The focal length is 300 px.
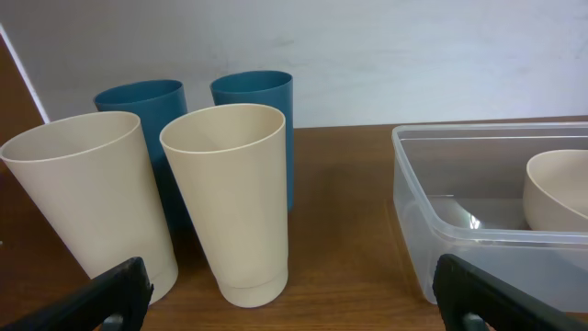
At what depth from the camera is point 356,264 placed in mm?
310

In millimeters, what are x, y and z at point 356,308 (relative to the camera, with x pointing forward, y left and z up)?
(267, -56, -128)

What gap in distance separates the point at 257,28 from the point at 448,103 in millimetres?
403

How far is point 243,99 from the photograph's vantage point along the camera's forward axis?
287mm

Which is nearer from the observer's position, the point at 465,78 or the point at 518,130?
the point at 518,130

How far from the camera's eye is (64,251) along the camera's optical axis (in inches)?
13.91

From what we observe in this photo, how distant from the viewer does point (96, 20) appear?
53.9 centimetres

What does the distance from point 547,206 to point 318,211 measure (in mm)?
233

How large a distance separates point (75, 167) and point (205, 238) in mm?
98

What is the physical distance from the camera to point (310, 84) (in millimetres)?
588

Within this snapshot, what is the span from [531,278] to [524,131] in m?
0.192

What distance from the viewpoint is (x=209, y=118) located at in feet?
0.822

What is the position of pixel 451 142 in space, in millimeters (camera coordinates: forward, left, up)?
(352, -186, 29)

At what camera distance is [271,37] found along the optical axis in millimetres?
547

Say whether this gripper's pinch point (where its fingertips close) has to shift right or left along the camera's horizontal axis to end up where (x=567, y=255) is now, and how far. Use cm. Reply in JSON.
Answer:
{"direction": "right", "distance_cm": 19.1}

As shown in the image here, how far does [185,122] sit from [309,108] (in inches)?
16.00

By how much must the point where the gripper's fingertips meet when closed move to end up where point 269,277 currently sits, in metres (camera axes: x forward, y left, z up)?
(0.164, 0.021, -0.063)

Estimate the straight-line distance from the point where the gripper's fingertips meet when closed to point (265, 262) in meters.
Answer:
0.158

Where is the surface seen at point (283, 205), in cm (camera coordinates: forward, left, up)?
(23.6, 0.9, -3.1)

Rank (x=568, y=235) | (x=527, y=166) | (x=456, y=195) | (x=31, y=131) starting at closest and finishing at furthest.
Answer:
(x=568, y=235) < (x=31, y=131) < (x=527, y=166) < (x=456, y=195)

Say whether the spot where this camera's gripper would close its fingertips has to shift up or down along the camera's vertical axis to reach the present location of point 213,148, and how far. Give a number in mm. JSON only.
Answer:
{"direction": "up", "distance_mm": 49}

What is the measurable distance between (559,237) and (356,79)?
44.4 cm

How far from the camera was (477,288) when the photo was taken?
0.074 metres

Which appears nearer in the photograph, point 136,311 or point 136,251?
point 136,311

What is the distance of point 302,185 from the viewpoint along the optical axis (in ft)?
1.459

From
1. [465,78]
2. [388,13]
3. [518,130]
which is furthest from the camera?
[465,78]

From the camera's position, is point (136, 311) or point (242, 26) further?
point (242, 26)
